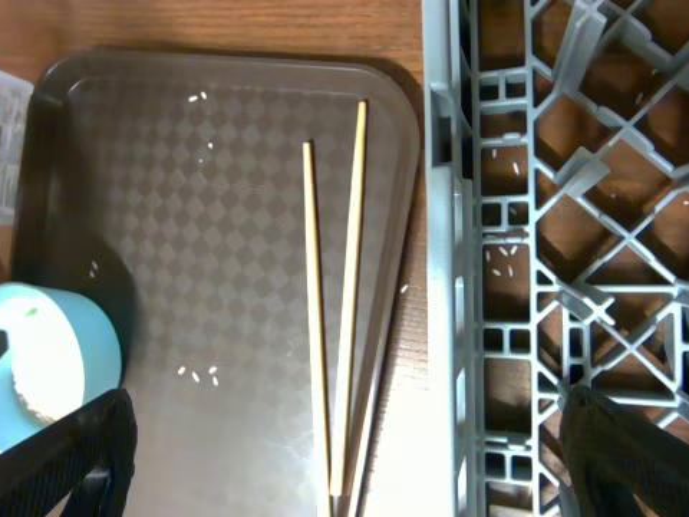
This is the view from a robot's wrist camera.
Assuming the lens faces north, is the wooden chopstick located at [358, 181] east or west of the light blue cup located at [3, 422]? east
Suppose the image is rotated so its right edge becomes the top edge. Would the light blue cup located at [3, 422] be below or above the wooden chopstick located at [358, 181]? below
